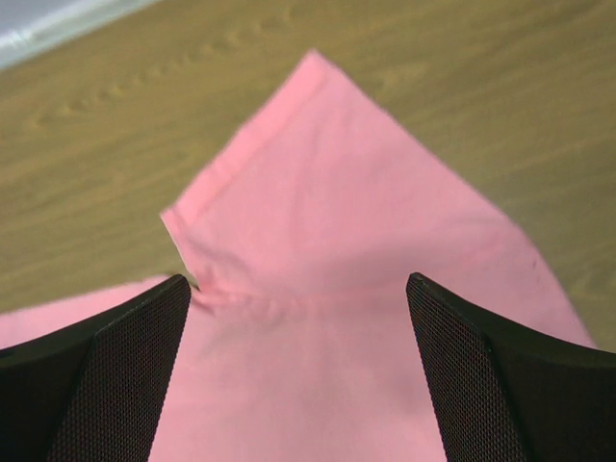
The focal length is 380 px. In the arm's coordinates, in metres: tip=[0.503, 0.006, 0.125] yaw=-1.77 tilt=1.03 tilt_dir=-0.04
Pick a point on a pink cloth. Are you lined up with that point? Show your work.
Pink cloth: pixel (304, 228)
Spot straight below the gripper: (343, 283)
Offset right in the image ≈ -0.026 m
Offset up in the image ≈ 0.039 m
Image right, in the arm's axes = (cos(yaw), sin(yaw)) = (cos(-1.77), sin(-1.77)) = (-0.198, -0.980)
Image up, in the arm's axes = (-sin(yaw), cos(yaw)) = (0.980, -0.198)
Move = offset right · image right + offset up · image up = -0.026 · (-0.198, -0.980) + 0.039 · (0.980, -0.198) = (0.043, 0.018) m
Target = tip + move = (0.503, 0.006) + (0.043, 0.018) = (0.546, 0.024) m
Length of the move = √(0.043² + 0.018²) = 0.047 m
Lined up (within 0.02 m)? 0.047 ≥ 0.02, so no
